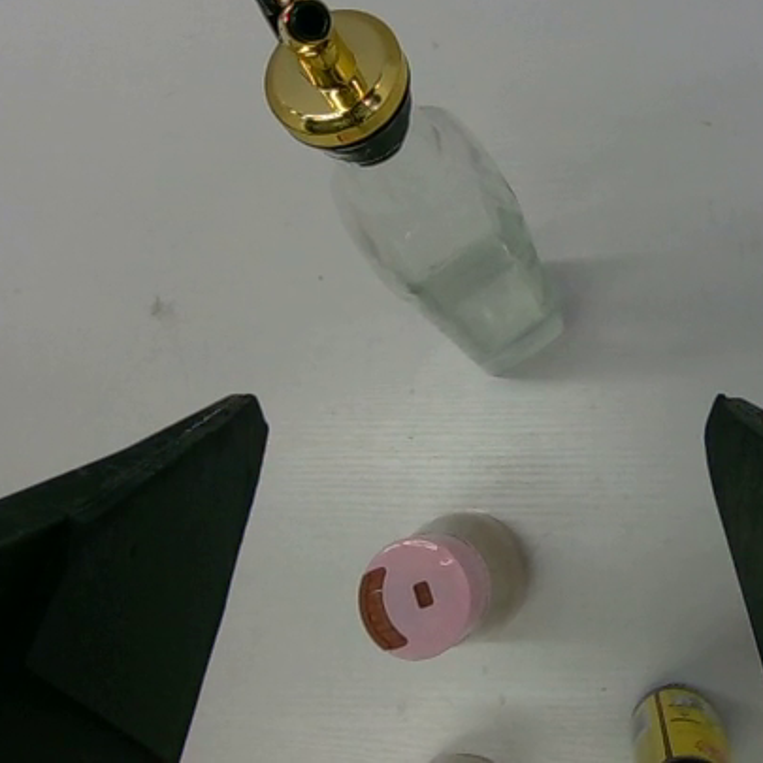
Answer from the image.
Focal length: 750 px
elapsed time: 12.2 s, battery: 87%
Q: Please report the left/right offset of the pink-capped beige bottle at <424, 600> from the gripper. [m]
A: Left: 0.022 metres
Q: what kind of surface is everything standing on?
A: It's a plain, whitish flat surface with faint fine lines and a few small marks.
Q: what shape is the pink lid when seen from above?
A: The pink lid is round.
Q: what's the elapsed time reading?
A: The elapsed time is 12.2 s.
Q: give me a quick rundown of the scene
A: A clear glass bottle with a gold-coloured spout top stands near the top, partly filled with clear liquid. Below it is a small container with a pink lid, and a yellow-labelled container is cut off at the bottom right. Dark gripper fingers show at the left and right edges.
